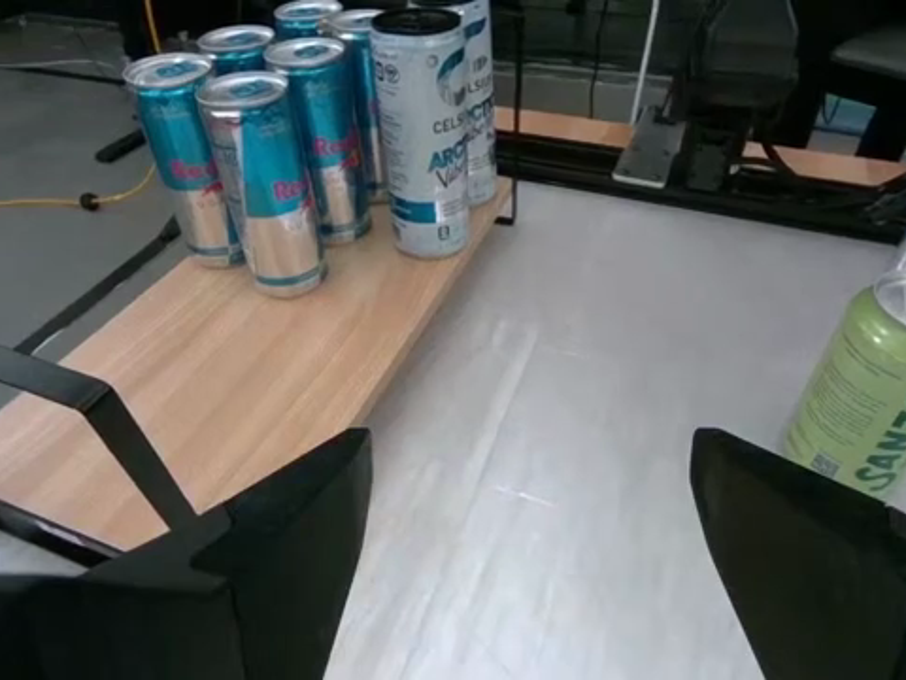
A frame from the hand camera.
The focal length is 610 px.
### Relative to the white can located at (418, 44), is the white-and-blue can located at (242, 97) on the left or the right in the image?
Left.

### With a forward move of 30 inches, do the fingertips end up beyond where they'd be level with the white-and-blue can located at (242, 97)?
Yep.

